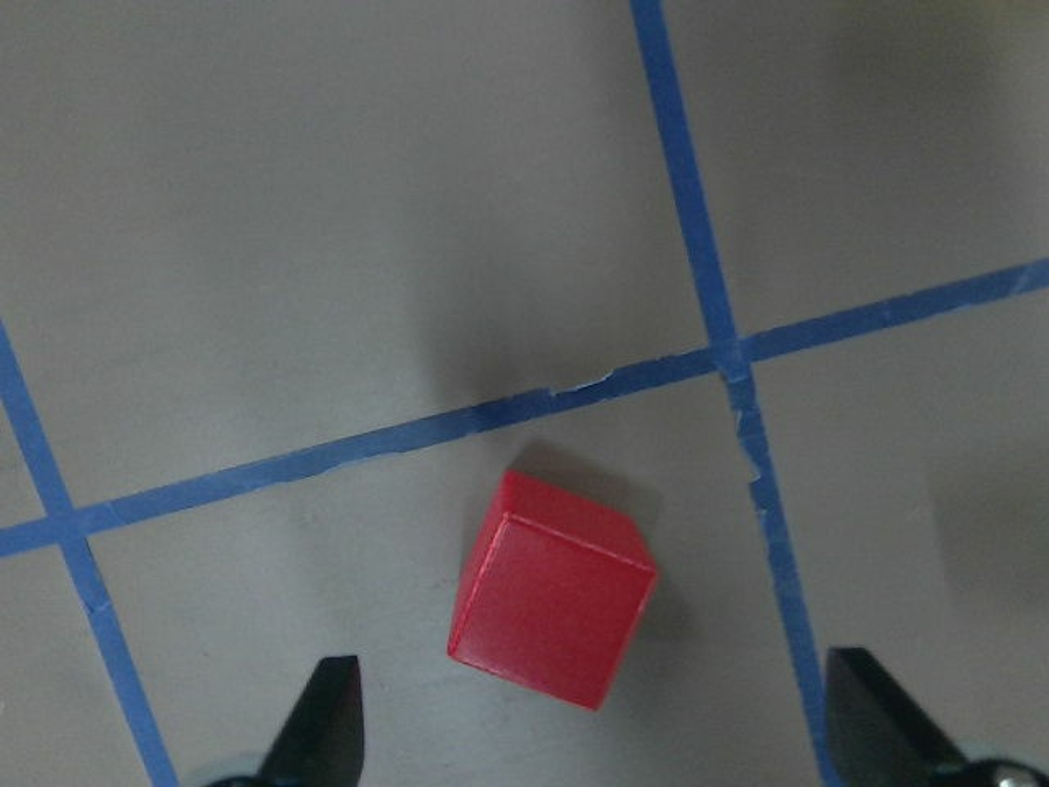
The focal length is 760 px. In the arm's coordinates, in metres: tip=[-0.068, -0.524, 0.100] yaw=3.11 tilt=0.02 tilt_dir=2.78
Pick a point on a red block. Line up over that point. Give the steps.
Red block: pixel (549, 592)
Where the gripper would land: (570, 574)
Gap right in the picture: about -0.006 m
Gap up in the picture: about -0.005 m
Picture right, in the arm's axes = (cos(yaw), sin(yaw)) = (cos(3.11), sin(3.11)) = (-1.000, 0.032)
Picture up, in the arm's axes = (-sin(yaw), cos(yaw)) = (-0.032, -1.000)
Move = gap right * picture right + gap up * picture up = -0.006 * (-1.000, 0.032) + (-0.005) * (-0.032, -1.000) = (0.006, 0.005) m
Goal = tip + move = (-0.068, -0.524) + (0.006, 0.005) = (-0.062, -0.519) m
Distance to move = sqrt(0.006^2 + 0.005^2) = 0.008 m
Lined up before moving (within 0.02 m)? 0.008 < 0.02, so yes
